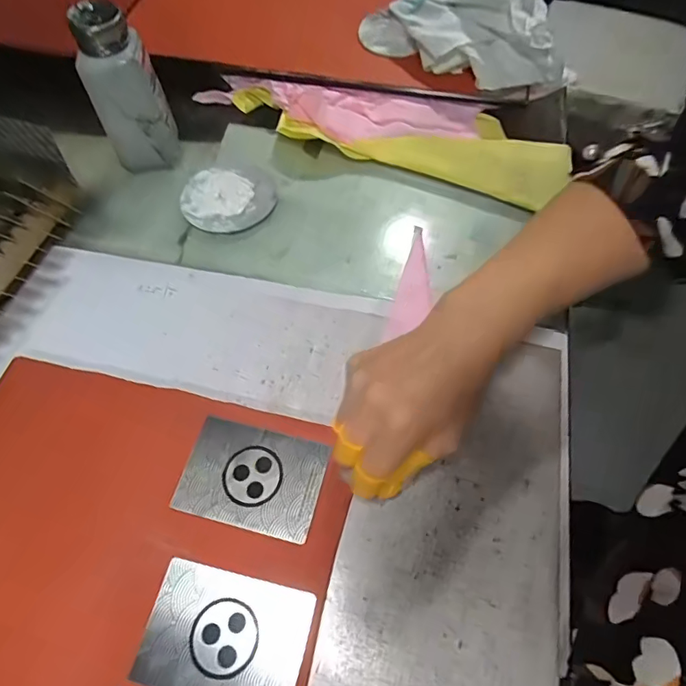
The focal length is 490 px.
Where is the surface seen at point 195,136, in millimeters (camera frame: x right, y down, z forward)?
(-161, -225, 536)

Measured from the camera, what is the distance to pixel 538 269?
0.29m

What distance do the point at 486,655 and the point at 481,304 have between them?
7.70 inches

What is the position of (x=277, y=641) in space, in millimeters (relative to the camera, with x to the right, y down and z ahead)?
(-36, 164, 270)

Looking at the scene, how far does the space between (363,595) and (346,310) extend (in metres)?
0.20

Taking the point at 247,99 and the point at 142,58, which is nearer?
the point at 142,58

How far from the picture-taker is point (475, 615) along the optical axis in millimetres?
279

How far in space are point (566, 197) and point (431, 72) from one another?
245 mm

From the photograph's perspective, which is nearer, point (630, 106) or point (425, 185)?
point (425, 185)

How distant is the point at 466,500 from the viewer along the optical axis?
1.019ft

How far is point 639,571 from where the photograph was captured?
0.694 feet

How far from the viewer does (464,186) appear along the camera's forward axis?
1.461 ft

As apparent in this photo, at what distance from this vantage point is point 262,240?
427 mm

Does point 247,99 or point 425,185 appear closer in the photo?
point 425,185

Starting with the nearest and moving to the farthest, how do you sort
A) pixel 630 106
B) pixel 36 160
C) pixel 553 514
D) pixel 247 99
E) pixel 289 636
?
pixel 289 636
pixel 553 514
pixel 36 160
pixel 247 99
pixel 630 106

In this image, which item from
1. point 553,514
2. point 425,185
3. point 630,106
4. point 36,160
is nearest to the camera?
point 553,514

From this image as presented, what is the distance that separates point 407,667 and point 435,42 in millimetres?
495

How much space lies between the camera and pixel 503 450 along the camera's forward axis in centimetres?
32.4

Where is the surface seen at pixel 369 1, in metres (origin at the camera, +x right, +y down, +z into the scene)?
(0.033, -0.433, 0.624)

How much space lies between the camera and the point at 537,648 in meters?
0.27

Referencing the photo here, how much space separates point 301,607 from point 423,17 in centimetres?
50.4

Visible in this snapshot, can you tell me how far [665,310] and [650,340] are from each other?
0.112 feet

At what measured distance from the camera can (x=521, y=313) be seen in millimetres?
288
